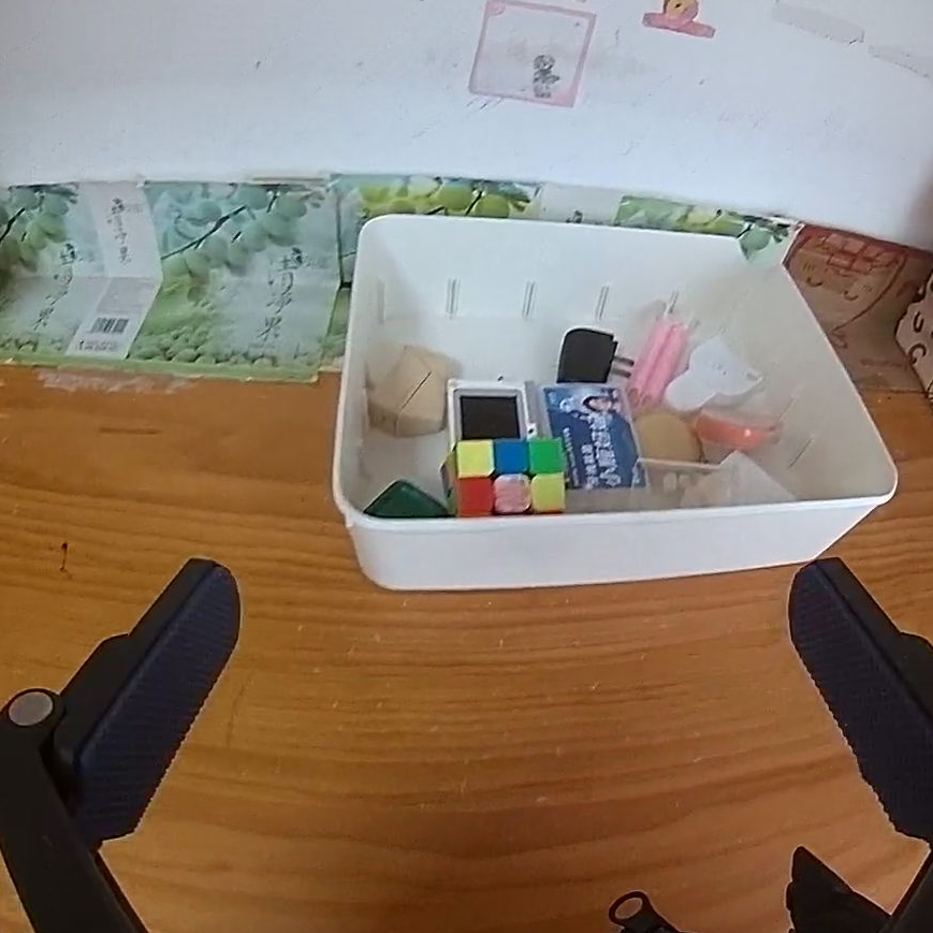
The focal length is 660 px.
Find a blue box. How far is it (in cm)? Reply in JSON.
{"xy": [586, 416], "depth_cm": 40.7}
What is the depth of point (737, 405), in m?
0.471
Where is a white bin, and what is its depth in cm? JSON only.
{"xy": [491, 294], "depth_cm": 49.6}
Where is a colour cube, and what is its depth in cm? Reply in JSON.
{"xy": [491, 474], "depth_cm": 32.3}
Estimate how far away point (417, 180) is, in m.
0.457
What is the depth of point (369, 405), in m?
0.408
